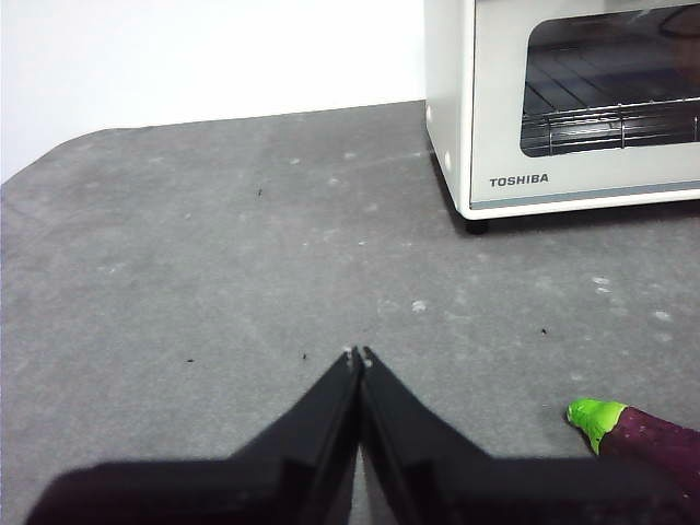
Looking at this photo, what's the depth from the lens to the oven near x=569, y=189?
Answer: 36.1 centimeters
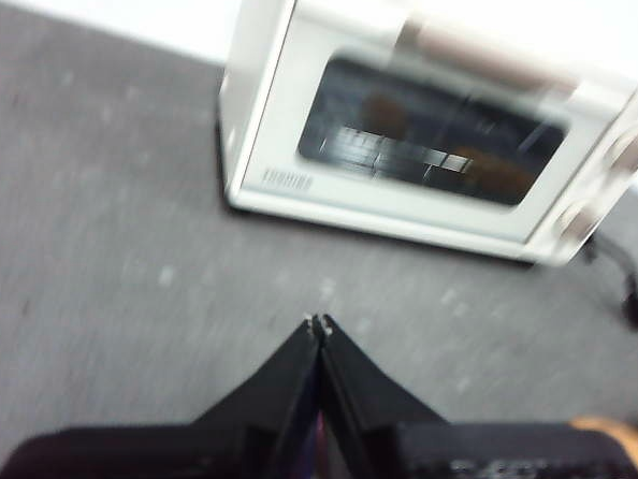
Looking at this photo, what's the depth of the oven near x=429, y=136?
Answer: 38.7 centimeters
